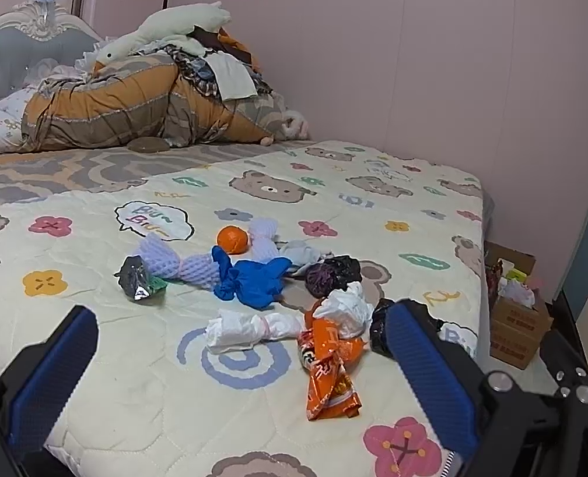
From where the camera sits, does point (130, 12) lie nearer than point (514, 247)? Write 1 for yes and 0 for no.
0
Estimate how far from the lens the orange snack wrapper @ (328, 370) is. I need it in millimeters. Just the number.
319
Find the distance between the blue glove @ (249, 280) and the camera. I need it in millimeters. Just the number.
473
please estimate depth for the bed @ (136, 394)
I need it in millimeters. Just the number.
286
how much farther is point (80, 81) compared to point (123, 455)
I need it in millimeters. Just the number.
955
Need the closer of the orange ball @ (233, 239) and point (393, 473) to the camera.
point (393, 473)
